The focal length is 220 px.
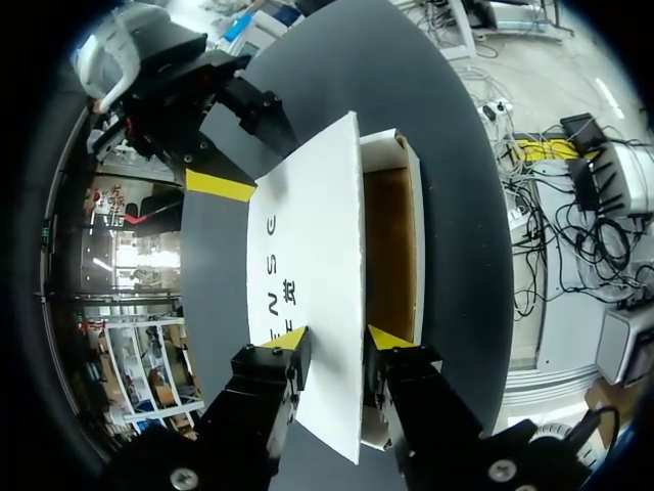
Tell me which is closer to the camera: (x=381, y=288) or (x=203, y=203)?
(x=381, y=288)

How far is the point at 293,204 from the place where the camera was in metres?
0.13

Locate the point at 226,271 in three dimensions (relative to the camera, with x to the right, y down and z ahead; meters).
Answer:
(-0.176, 0.030, 0.311)

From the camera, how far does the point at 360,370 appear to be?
0.303 ft

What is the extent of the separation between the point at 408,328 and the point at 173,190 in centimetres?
220.1

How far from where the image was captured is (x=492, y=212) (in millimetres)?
110

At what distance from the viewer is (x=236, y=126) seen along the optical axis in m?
0.34

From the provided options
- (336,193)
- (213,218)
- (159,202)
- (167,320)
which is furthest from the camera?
(167,320)

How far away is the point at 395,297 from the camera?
134mm

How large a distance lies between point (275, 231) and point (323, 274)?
2.26 inches

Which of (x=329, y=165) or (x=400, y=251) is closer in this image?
(x=329, y=165)

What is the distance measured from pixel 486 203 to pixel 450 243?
0.125ft

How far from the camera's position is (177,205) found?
142.4cm

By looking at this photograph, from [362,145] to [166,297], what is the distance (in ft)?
9.05

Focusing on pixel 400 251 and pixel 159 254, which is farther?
pixel 159 254

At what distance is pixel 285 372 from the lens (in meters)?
0.07

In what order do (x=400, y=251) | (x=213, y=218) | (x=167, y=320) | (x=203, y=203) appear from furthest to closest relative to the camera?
(x=167, y=320)
(x=203, y=203)
(x=213, y=218)
(x=400, y=251)

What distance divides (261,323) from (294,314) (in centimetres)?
5.3

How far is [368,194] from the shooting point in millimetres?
148

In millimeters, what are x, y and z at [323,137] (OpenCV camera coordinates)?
(-8, -68, 115)

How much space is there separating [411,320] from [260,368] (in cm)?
9.5

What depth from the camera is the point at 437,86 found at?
12.6cm

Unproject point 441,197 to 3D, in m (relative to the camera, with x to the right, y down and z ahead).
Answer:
(0.072, -0.038, 0.131)
